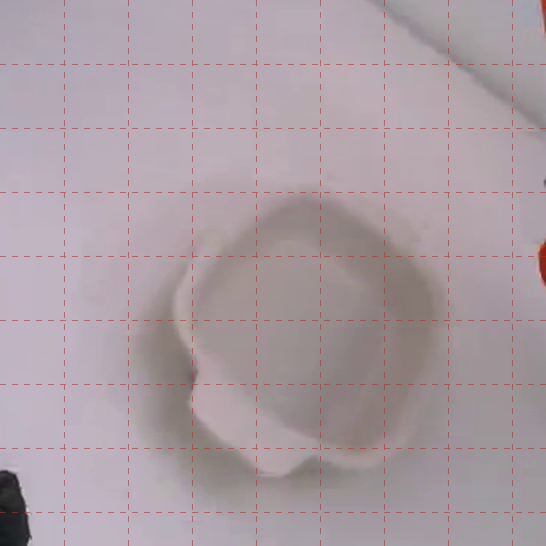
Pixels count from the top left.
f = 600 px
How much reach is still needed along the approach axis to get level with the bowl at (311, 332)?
258 mm
